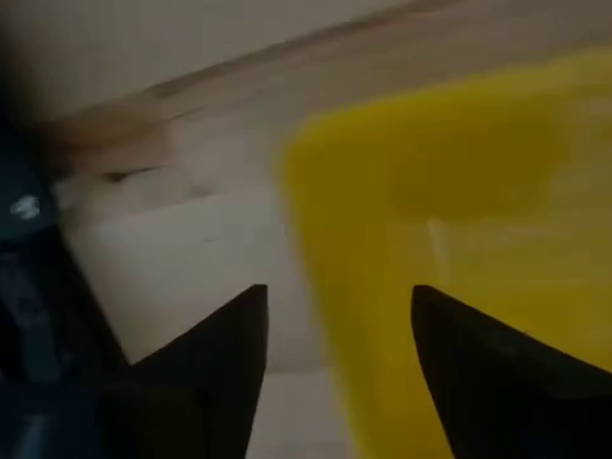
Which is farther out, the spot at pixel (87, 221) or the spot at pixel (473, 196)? The spot at pixel (87, 221).
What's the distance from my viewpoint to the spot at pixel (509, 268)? 169 mm.
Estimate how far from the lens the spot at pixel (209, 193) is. 185 mm.
